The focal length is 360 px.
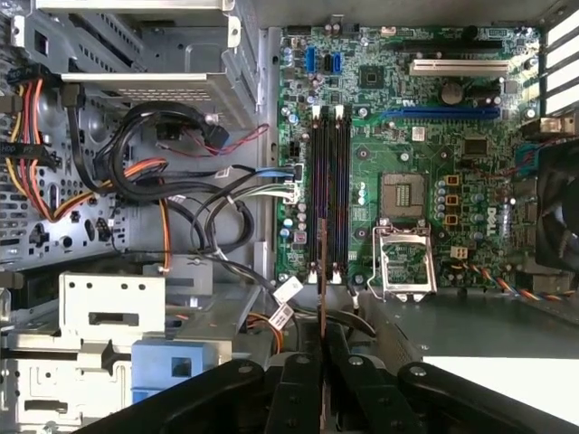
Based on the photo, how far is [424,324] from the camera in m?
0.25

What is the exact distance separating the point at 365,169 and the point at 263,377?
10.36 inches

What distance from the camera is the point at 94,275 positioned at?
19.8cm

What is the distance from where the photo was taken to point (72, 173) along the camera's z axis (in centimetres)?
26.8

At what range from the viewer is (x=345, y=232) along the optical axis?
332mm

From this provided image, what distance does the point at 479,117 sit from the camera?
1.071ft

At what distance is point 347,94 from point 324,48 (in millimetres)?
48

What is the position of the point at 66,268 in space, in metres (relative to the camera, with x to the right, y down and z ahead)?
(-0.156, 0.034, 0.248)

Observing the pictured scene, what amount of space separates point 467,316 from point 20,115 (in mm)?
327

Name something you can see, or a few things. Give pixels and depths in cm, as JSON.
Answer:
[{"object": "green motherboard", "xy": [425, 154], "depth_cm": 33.4}]

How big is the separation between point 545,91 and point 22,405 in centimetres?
46.5

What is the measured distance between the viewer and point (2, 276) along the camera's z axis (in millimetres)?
192

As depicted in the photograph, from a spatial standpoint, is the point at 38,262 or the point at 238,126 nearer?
the point at 38,262

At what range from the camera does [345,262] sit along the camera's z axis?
33.2cm

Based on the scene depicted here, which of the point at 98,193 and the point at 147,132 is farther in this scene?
the point at 147,132

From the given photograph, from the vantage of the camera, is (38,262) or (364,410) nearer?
(364,410)

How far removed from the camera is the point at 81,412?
0.20 metres

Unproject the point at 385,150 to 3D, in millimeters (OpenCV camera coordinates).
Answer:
(90, -66, 334)
